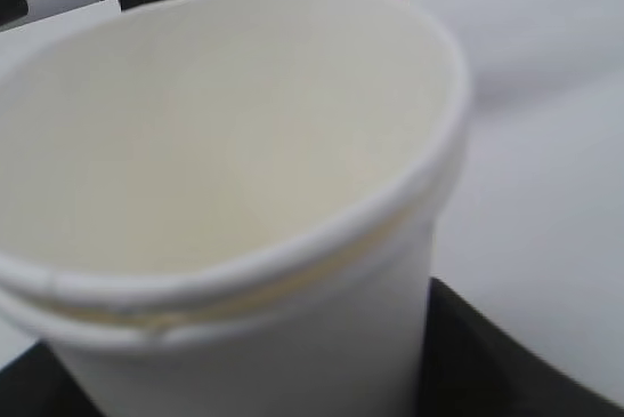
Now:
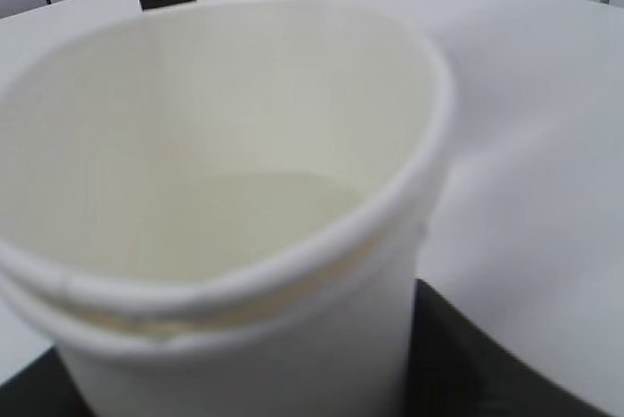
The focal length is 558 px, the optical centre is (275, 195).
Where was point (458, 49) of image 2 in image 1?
[490, 29]
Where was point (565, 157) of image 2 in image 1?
[590, 122]
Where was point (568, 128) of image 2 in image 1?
[595, 97]
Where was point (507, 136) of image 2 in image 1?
[534, 105]
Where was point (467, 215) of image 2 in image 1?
[492, 174]
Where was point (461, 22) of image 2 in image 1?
[495, 4]
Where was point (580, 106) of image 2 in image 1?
[608, 77]
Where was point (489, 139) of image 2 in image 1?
[517, 109]
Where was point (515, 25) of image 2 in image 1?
[548, 6]
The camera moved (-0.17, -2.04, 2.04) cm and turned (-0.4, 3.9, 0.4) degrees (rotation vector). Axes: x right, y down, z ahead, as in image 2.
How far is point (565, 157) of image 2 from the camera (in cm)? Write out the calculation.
In image 1: (590, 122)
Lens distortion: small
With the camera's turn undone = (590, 122) rotated by (0.4, -3.9, -0.4) degrees = (541, 119)
Disparity in y = 119 - 157 = -38 px
Pixels from centre = 119 - 195 = -76 px
Depth = (focal length * move down - pixels from centre * move ahead) / disparity = (558 * (-2.04) - (-76) * 2.04) / (-38) = (-1138.32 - (-155.04)) / (-38) = -983.28 / (-38) = 25.9 cm
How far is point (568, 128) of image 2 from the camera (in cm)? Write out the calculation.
In image 1: (595, 97)
Lens distortion: small
With the camera's turn undone = (595, 97) rotated by (0.4, -3.9, -0.4) degrees = (546, 94)
Disparity in y = 94 - 128 = -34 px
Pixels from centre = 94 - 195 = -101 px
Depth = (focal length * move down - pixels from centre * move ahead) / disparity = (558 * (-2.04) - (-101) * 2.04) / (-34) = (-1138.32 - (-206.04)) / (-34) = -932.28 / (-34) = 27.4 cm
